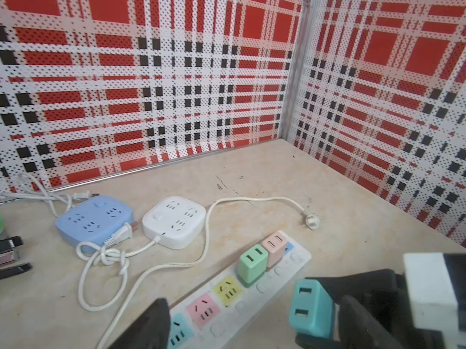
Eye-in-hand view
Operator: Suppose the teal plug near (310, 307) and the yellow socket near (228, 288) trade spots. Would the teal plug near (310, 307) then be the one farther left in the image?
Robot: Yes.
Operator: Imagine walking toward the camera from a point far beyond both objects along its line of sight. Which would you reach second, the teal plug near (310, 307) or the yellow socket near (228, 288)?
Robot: The teal plug.
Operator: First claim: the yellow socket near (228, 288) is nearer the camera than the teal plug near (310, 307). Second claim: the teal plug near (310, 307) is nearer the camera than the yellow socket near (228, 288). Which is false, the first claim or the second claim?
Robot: The first claim.
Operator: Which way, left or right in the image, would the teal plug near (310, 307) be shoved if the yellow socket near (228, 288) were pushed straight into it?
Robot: Right.
